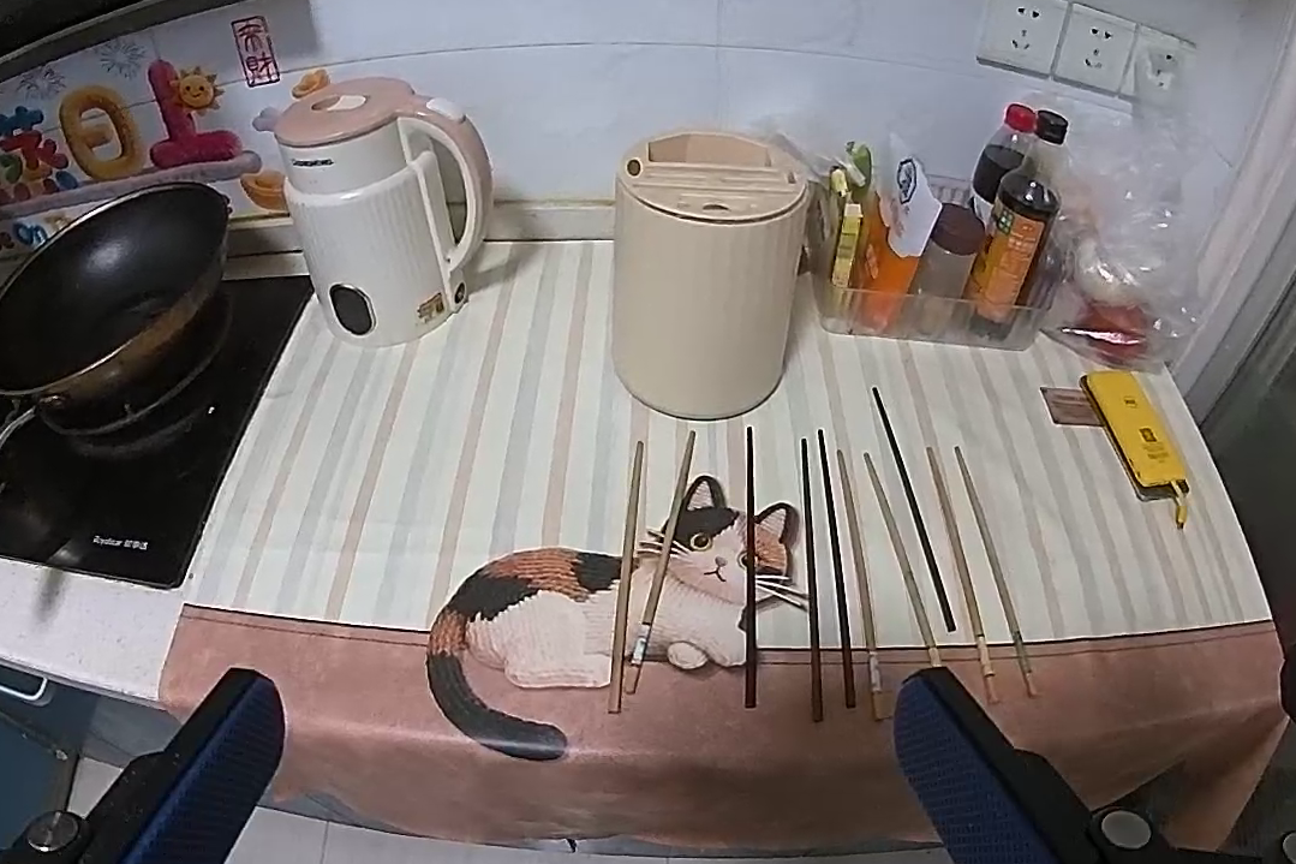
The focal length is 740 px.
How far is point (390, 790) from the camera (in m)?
0.50
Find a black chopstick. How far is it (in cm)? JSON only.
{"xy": [871, 392], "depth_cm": 59.4}
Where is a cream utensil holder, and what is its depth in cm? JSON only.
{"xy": [711, 207], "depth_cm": 45.5}
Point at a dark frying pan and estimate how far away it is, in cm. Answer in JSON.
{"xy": [90, 315], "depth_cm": 62.7}
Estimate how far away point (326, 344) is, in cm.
66.3
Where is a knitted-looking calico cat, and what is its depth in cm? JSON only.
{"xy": [531, 614], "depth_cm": 48.3}
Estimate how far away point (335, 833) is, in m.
1.03
